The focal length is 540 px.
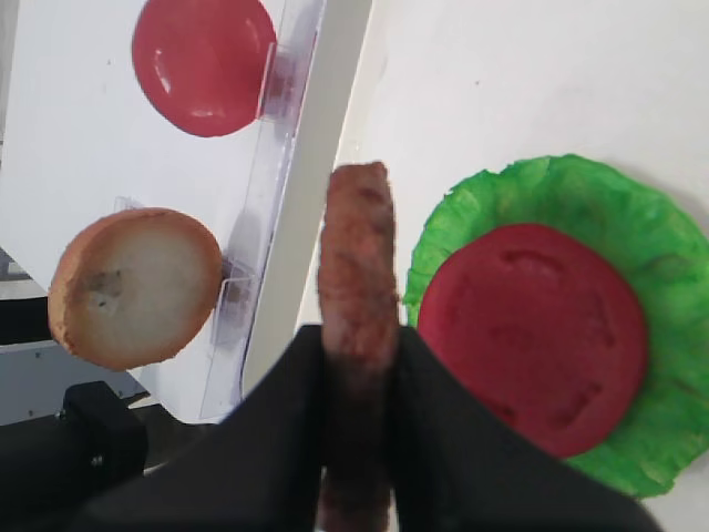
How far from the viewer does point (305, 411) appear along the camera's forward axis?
0.271 ft

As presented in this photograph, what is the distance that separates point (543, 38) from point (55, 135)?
0.479 m

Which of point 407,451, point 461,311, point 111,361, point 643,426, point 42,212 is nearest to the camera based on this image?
point 407,451

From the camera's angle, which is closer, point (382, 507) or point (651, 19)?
point (382, 507)

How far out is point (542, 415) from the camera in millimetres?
185

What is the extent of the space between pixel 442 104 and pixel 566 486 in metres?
0.208

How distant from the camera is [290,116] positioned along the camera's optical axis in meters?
0.303

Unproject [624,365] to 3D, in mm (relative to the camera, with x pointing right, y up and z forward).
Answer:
(82, -36, 169)

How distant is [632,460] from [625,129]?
4.48 inches

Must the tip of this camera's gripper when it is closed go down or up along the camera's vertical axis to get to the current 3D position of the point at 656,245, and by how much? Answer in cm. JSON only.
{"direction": "up", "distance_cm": 2.6}

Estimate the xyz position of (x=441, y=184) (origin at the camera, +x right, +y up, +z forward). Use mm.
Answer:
(38, 29, 247)

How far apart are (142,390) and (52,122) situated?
274 millimetres

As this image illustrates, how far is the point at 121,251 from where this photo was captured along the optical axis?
0.290 m

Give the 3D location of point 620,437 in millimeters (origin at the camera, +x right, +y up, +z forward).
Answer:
(85, -61, 177)

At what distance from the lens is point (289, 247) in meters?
0.294

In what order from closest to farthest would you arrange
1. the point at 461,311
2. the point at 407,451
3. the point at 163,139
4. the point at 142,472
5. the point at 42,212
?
the point at 407,451 < the point at 461,311 < the point at 163,139 < the point at 142,472 < the point at 42,212

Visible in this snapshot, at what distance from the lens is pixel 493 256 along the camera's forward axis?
19.9 cm

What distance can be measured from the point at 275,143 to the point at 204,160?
0.077m

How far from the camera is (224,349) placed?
0.322 metres

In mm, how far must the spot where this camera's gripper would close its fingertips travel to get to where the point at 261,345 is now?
192

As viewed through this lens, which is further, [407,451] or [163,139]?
[163,139]

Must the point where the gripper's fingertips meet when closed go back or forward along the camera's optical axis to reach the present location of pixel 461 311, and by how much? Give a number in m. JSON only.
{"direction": "forward", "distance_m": 0.084}

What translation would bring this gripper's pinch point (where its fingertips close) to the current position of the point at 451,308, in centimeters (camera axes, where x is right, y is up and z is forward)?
(3.7, 0.2, 8.7)

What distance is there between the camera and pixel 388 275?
9.8 cm

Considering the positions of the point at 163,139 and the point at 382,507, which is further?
the point at 163,139

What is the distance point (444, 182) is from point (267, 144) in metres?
0.125

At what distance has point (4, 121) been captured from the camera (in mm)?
610
